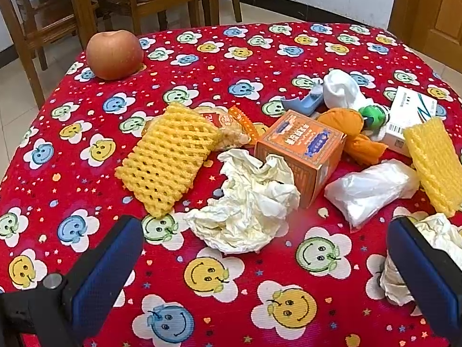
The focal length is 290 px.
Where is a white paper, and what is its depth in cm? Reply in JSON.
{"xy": [255, 204], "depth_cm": 16.9}
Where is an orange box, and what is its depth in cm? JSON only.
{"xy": [311, 146], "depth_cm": 19.4}
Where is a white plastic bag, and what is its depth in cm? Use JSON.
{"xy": [361, 193], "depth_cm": 19.1}
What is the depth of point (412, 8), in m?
1.508
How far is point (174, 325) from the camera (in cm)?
14.0
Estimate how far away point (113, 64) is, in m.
0.320
